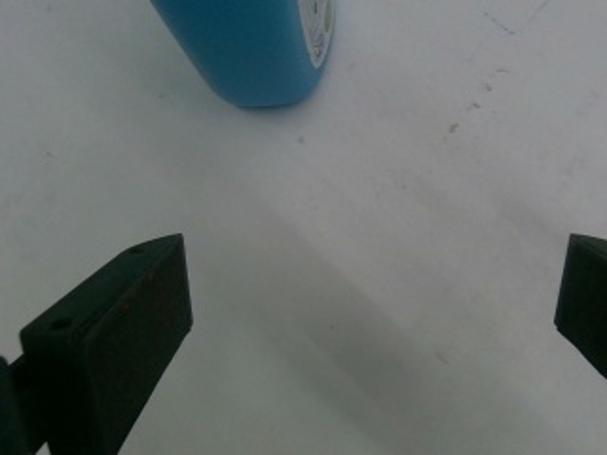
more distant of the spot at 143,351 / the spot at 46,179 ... the spot at 46,179
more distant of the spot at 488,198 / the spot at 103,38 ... the spot at 103,38
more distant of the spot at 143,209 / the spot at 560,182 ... the spot at 143,209
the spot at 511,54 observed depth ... 15.2 cm
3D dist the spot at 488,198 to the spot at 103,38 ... 16.9 cm
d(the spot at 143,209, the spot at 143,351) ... 10.0 cm
